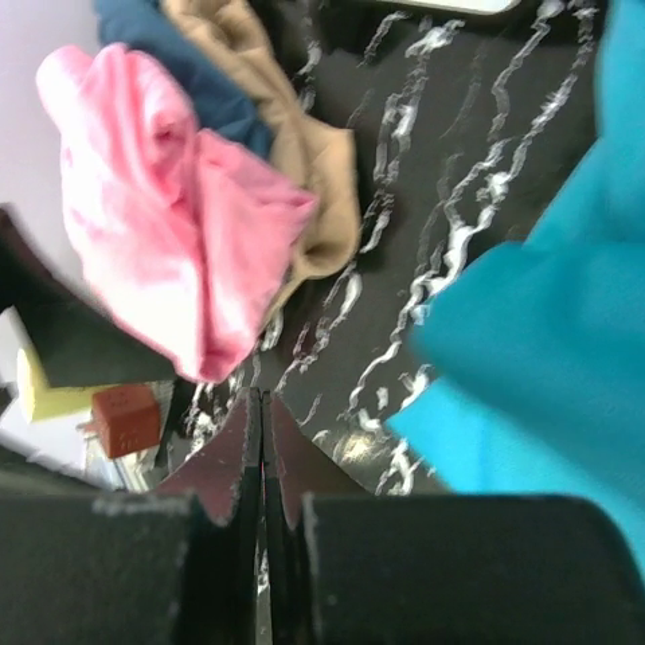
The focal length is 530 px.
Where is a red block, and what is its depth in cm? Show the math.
Pixel: (126, 422)
Opposite edges: (94, 429), (158, 409)
Apparent size = sqrt((158 - 94)**2 + (429 - 409)**2) = 67 px
Physical size ~ 6.8 cm
Depth = focal length * physical size / apparent size = 530 * 6.8 / 67 = 53.8 cm
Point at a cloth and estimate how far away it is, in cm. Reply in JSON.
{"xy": [184, 225], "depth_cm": 33.3}
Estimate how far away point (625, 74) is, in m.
0.18
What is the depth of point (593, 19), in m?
0.20
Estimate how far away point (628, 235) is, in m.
0.18
